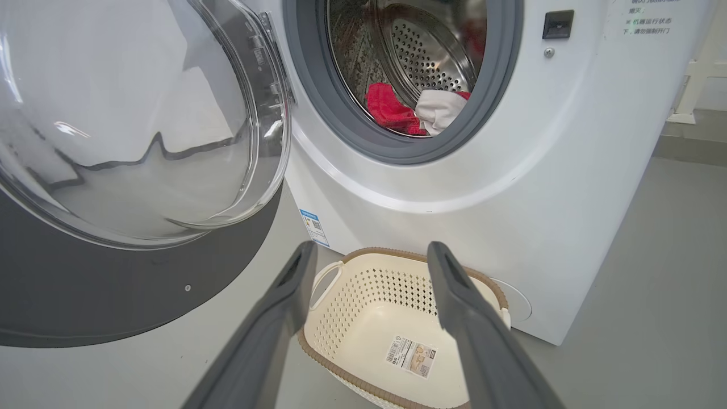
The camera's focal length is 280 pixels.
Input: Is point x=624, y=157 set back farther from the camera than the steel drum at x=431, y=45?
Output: no
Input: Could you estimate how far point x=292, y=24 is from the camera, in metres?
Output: 0.399 m
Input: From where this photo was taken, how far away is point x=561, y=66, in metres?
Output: 0.241 m
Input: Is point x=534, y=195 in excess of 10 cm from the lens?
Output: yes
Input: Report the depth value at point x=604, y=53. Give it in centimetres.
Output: 20.8 cm
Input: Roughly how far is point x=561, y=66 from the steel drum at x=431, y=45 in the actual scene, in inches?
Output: 17.3 in
